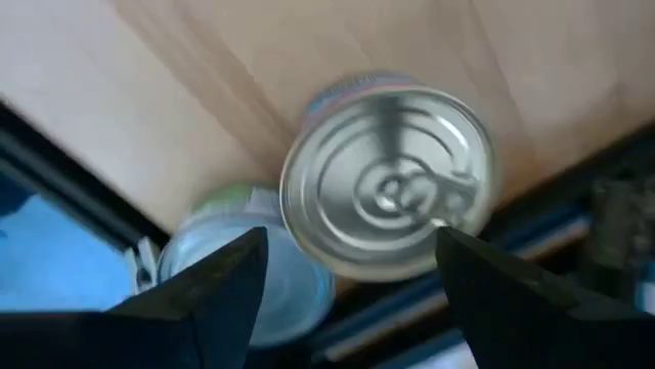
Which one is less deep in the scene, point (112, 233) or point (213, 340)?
Point (213, 340)
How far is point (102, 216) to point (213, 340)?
17.7 centimetres
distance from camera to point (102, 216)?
20.1 centimetres
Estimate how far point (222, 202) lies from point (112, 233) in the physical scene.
8.4 centimetres
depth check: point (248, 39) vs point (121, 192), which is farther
Point (121, 192)
